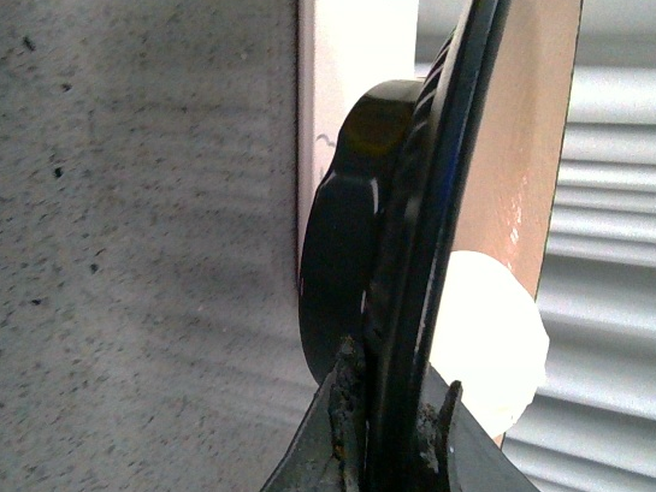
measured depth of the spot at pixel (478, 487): 62 millimetres.
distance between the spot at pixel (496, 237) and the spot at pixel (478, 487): 169 millimetres.
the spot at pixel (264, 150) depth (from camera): 272 millimetres.
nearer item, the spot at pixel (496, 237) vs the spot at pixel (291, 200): The spot at pixel (496, 237).
